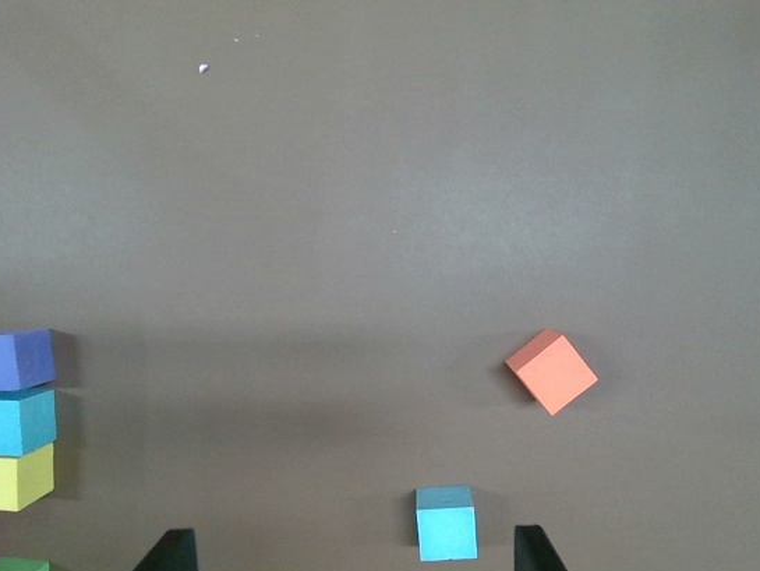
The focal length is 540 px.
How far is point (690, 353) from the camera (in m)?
0.60
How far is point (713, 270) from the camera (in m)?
0.58
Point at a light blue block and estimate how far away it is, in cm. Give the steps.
Pixel: (446, 510)
Opposite edges: (444, 488), (448, 559)
Size in pixels = √((448 − 444)² + (559 − 488)²) = 71 px
Real size ≈ 7.5 cm
Depth = focal length × real size ÷ size in pixels = 540 × 7.5 ÷ 71 = 57.0 cm
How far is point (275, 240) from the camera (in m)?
0.59
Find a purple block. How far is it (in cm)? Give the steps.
Pixel: (0, 362)
Opposite edges: (4, 332), (9, 389)
Size in pixels = √((9 − 4)² + (389 − 332)²) = 57 px
Real size ≈ 6.0 cm
Depth = focal length × real size ÷ size in pixels = 540 × 6.0 ÷ 57 = 56.8 cm
